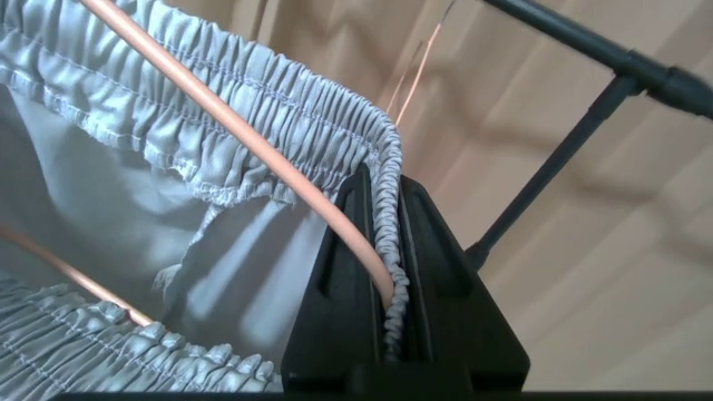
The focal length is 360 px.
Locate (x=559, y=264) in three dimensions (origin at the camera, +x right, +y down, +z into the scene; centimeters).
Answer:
(36.4, 11.0, 64.2)

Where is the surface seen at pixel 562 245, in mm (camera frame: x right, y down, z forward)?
(359, 74, 626)

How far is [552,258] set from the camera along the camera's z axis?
64.2 cm

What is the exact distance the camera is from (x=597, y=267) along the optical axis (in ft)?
2.05

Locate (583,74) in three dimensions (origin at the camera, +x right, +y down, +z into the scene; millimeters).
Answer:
(329, -187, 518)

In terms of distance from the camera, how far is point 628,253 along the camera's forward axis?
1.966 feet

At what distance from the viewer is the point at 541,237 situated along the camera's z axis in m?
0.63

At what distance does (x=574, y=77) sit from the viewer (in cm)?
52.5

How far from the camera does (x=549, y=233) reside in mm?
625

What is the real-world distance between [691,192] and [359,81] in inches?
21.63

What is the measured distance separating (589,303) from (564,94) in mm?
384

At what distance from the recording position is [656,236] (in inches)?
22.63

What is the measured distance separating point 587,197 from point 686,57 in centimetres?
22.2

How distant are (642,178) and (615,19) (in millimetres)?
236

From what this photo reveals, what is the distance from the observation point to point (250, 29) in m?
0.69

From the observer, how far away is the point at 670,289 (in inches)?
23.75
